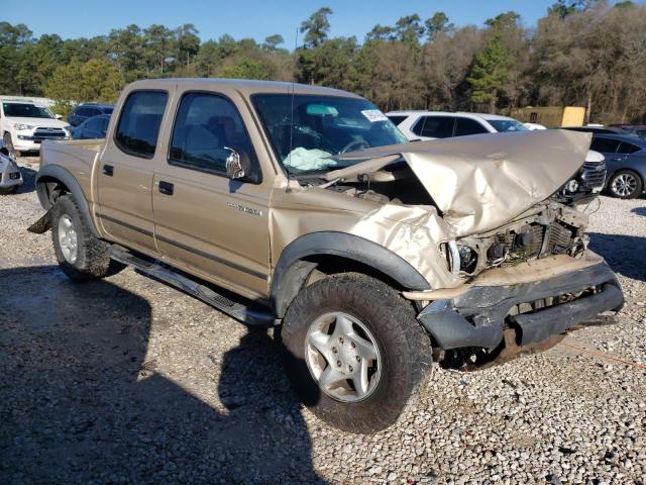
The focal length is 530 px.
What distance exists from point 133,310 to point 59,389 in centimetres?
140

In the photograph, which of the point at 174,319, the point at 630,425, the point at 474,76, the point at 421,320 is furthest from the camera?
the point at 474,76

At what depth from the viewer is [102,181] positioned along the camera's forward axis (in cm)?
479

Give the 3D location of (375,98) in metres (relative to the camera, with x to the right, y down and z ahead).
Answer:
(5.68, -15.41, 56.91)

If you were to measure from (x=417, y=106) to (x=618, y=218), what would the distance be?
4716 cm

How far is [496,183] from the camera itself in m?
3.06

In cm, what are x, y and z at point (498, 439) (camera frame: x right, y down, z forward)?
(104, 117, 316)

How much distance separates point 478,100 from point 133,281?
157 ft

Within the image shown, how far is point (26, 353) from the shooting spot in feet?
13.1

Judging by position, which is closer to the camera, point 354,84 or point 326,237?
point 326,237

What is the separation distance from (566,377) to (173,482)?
283cm

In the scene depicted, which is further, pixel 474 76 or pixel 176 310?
pixel 474 76

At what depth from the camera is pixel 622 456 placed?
301cm

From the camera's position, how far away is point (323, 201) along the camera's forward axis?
3.11 meters

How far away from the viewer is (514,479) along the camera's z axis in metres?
2.81

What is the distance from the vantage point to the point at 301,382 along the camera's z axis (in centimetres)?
326

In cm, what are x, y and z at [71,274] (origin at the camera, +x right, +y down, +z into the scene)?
(-260, 33, 548)

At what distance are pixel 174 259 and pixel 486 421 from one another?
262 cm

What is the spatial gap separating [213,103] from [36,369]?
89.9 inches

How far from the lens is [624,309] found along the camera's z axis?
5.21 meters

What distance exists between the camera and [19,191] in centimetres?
1149

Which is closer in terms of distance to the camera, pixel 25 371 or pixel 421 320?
pixel 421 320

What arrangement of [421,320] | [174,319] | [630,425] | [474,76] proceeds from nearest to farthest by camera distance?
1. [421,320]
2. [630,425]
3. [174,319]
4. [474,76]
